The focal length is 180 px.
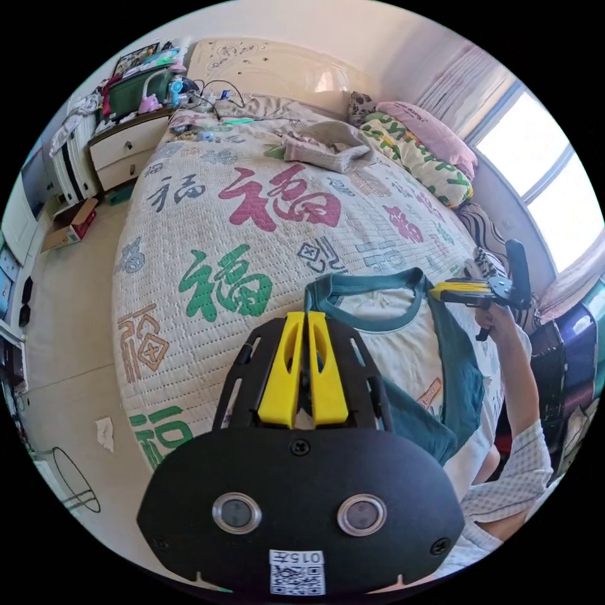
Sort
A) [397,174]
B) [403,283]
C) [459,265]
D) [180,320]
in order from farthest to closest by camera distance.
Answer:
[397,174]
[459,265]
[403,283]
[180,320]

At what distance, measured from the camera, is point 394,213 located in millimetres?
391

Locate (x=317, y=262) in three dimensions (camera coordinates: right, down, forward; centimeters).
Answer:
(1.7, -6.4, 23.8)

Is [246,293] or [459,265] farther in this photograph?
[459,265]

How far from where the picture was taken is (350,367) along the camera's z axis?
0.262 ft

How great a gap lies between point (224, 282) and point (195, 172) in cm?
28.3

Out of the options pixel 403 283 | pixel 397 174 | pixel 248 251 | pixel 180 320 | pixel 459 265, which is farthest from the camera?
pixel 397 174

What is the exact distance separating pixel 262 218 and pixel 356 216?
0.18m

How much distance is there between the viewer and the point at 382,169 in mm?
550

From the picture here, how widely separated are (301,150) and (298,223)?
0.23m

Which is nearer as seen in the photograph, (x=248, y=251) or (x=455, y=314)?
(x=248, y=251)

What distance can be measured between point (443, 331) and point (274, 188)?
412 mm

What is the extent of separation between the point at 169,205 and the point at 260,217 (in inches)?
6.49

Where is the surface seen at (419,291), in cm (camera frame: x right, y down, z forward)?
(20.4, -3.1, 27.9)

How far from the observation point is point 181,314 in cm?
16.5

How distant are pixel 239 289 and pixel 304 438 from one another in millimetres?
178

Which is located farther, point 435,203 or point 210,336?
point 435,203

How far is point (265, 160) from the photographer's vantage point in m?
0.32

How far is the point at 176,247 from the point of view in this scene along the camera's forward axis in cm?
19.3

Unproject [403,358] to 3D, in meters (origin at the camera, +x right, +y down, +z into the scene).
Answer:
(0.137, 0.070, 0.221)

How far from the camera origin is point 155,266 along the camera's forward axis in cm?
17.6

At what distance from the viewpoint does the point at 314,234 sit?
0.26 meters

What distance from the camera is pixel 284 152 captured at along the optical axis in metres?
0.34
